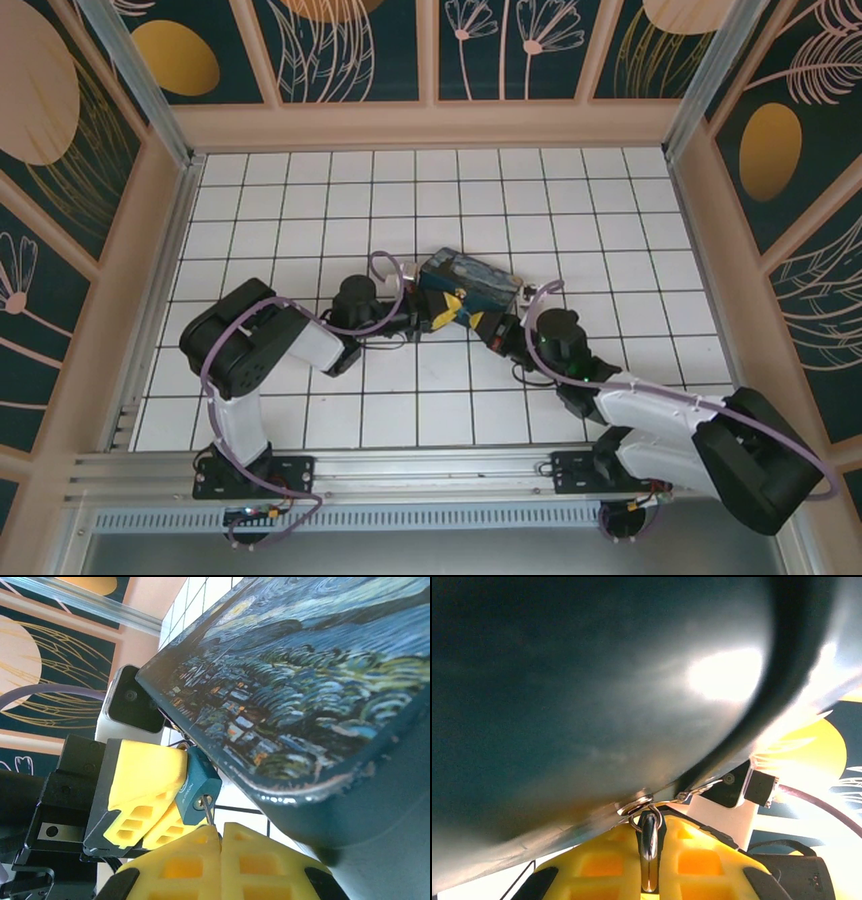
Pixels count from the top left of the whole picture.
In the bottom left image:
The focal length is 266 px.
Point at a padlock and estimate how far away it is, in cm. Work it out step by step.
Pixel: (196, 791)
Edges: (184, 784), (218, 792)
Apparent size = sqrt((218 - 184)^2 + (792 - 784)^2) = 35 px
Actual size: about 1.5 cm
Distance = focal length * actual size / apparent size = 266 * 1.5 / 35 = 11.4 cm
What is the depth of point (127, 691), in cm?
18.8
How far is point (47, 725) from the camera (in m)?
0.666
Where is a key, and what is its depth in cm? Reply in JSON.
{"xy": [210, 813], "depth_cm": 11.6}
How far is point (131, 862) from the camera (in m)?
0.067
